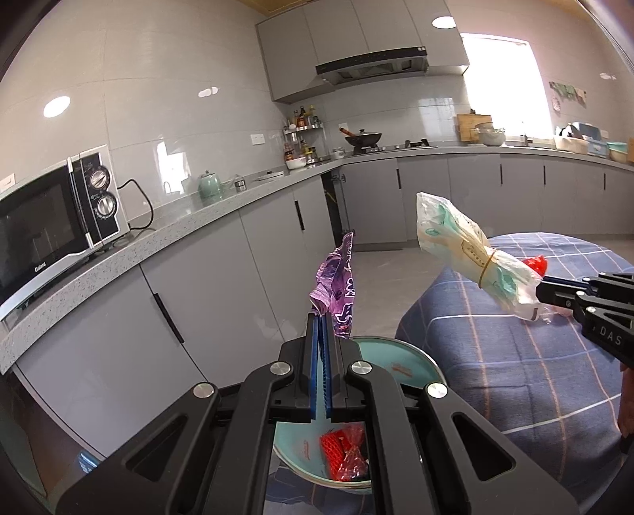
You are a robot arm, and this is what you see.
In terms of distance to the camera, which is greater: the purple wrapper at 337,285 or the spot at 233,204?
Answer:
The spot at 233,204.
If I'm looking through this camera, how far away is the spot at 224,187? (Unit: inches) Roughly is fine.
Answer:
55 inches.
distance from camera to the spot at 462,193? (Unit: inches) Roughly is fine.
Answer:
62 inches.
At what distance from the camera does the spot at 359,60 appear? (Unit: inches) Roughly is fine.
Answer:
56 inches.
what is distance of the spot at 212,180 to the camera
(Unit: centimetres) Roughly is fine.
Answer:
123 centimetres.
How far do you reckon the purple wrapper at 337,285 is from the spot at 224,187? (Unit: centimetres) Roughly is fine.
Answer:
144 centimetres.
